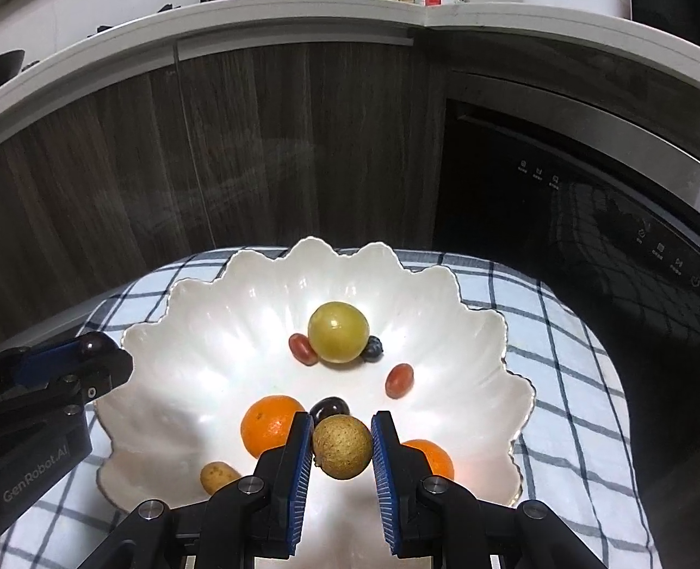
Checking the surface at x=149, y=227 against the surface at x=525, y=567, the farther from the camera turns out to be the surface at x=149, y=227.
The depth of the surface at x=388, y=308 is 28.5 cm.
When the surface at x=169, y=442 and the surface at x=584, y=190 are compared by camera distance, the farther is the surface at x=584, y=190.
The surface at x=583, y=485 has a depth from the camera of 16.9 cm.
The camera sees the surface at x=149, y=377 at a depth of 21.6 cm.
